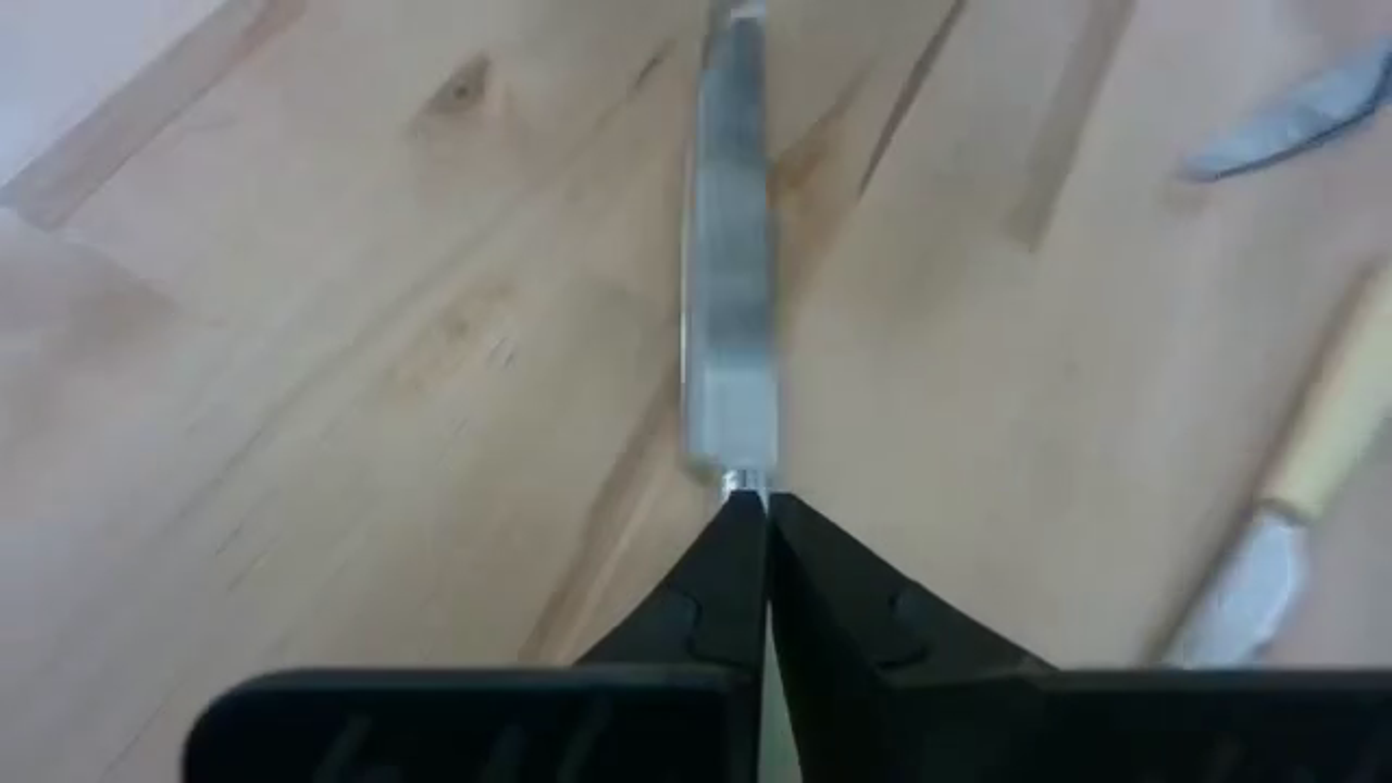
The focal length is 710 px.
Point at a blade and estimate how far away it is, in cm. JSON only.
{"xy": [727, 249], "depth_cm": 14.5}
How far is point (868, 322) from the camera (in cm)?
15.0
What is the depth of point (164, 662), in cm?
10.6
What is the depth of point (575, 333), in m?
0.135
